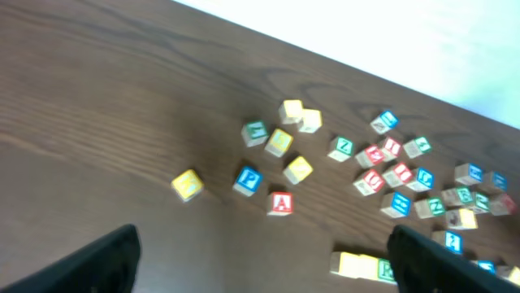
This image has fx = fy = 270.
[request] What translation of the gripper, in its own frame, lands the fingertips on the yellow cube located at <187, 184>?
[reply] left: 102 mm, down: 133 mm, forward: 231 mm
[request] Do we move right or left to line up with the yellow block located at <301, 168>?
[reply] right
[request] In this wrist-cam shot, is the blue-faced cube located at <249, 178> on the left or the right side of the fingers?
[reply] left
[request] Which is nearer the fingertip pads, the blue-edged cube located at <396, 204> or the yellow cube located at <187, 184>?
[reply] the yellow cube
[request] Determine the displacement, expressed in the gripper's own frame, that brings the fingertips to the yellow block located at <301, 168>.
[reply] right: 61 mm, down: 139 mm, forward: 285 mm
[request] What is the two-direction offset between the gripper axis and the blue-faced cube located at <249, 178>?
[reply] left: 17 mm, down: 140 mm
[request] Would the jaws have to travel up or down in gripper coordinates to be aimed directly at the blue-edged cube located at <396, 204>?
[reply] down
